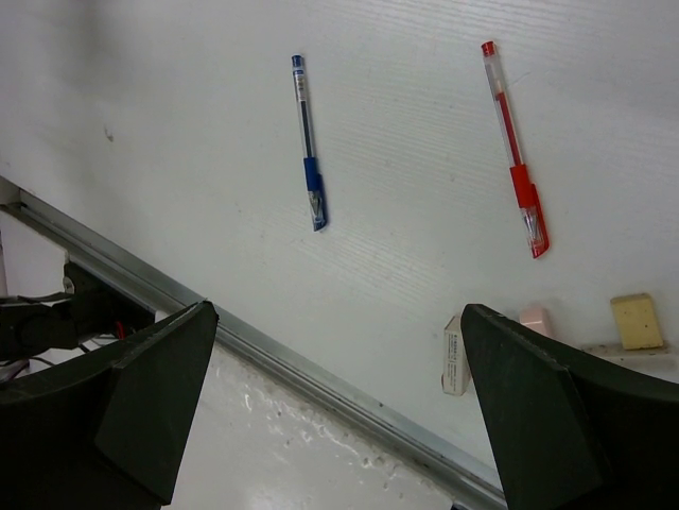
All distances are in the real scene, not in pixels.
Based on this photo, what's the distance between the point at (325,421) and the point at (280,137)? -> About 28.9 cm.
From the camera, how far is the point at (641,415)? -> About 6.0 cm.
what depth is the point at (303,437) at -> About 45.7 cm.
What's the distance between the point at (641,415) and the point at (215,386)? -> About 51.5 cm.
In terms of distance from the camera, does the point at (394,16) exceed the point at (280,137)? -> No.
Between the point at (215,386) and the point at (607,109), which is nearer the lens? -> The point at (607,109).
what is distance of the point at (325,421) to the camera -> About 43.7 cm.
What's the 3D distance the point at (394,16) to the point at (303,437)? -> About 41.2 cm.
